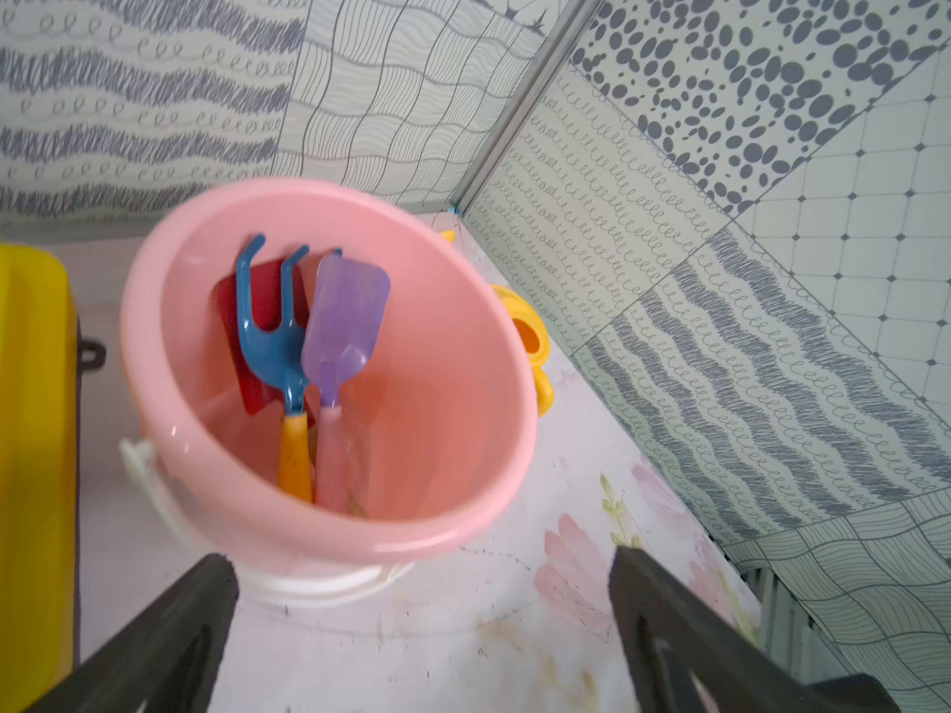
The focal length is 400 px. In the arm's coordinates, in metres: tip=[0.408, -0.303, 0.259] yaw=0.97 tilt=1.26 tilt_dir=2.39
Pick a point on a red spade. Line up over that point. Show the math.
Red spade: at (260, 290)
Spot straight below the gripper: (262, 682)
Error right in the image ≈ -0.068 m
Error up in the image ≈ 0.174 m
Image right, in the arm's axes = (cos(yaw), sin(yaw)) = (cos(0.97), sin(0.97)) = (0.565, 0.825)
Image up, in the arm's axes = (-sin(yaw), cos(yaw)) = (-0.825, 0.565)
Move = error right · image right + error up · image up = -0.068 · (0.565, 0.825) + 0.174 · (-0.825, 0.565) = (-0.182, 0.042) m
New position = tip + move = (0.408, -0.303) + (-0.182, 0.042) = (0.226, -0.261) m
Length of the move = √((-0.182)² + 0.042²) = 0.187 m
Lined up before moving (within 0.02 m)? 0.187 ≥ 0.02, so no
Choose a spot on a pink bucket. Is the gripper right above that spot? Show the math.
Pink bucket: at (354, 537)
Spot straight below the gripper: (262, 682)
Error right in the image ≈ -0.003 m
Error up in the image ≈ 0.025 m
Image right, in the arm's axes = (cos(yaw), sin(yaw)) = (cos(0.97), sin(0.97)) = (0.565, 0.825)
Image up, in the arm's axes = (-sin(yaw), cos(yaw)) = (-0.825, 0.565)
Move = error right · image right + error up · image up = -0.003 · (0.565, 0.825) + 0.025 · (-0.825, 0.565) = (-0.022, 0.012) m
New position = tip + move = (0.408, -0.303) + (-0.022, 0.012) = (0.386, -0.291) m
Length of the move = √((-0.022)² + 0.012²) = 0.025 m
Lined up (within 0.02 m)? 0.025 ≥ 0.02, so no
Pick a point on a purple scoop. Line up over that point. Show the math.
Purple scoop: at (346, 308)
Spot straight below the gripper: (262, 682)
Error right in the image ≈ -0.013 m, after correcting for the viewing angle (in raw pixels, the point is right of the landing spot)
Error up in the image ≈ 0.182 m
Image right, in the arm's axes = (cos(yaw), sin(yaw)) = (cos(0.97), sin(0.97)) = (0.565, 0.825)
Image up, in the arm's axes = (-sin(yaw), cos(yaw)) = (-0.825, 0.565)
Move = error right · image right + error up · image up = -0.013 · (0.565, 0.825) + 0.182 · (-0.825, 0.565) = (-0.157, 0.092) m
New position = tip + move = (0.408, -0.303) + (-0.157, 0.092) = (0.251, -0.211) m
Length of the move = √((-0.157)² + 0.092²) = 0.182 m
Lined up before moving (within 0.02 m)? 0.182 ≥ 0.02, so no
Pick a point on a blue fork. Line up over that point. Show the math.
Blue fork: at (273, 340)
Spot straight below the gripper: (262, 682)
Error right in the image ≈ -0.052 m, after correcting for the viewing angle (in raw pixels, the point is right of the landing spot)
Error up in the image ≈ 0.152 m
Image right, in the arm's axes = (cos(yaw), sin(yaw)) = (cos(0.97), sin(0.97)) = (0.565, 0.825)
Image up, in the arm's axes = (-sin(yaw), cos(yaw)) = (-0.825, 0.565)
Move = error right · image right + error up · image up = -0.052 · (0.565, 0.825) + 0.152 · (-0.825, 0.565) = (-0.155, 0.043) m
New position = tip + move = (0.408, -0.303) + (-0.155, 0.043) = (0.253, -0.260) m
Length of the move = √((-0.155)² + 0.043²) = 0.161 m
Lined up before moving (within 0.02 m)? 0.161 ≥ 0.02, so no
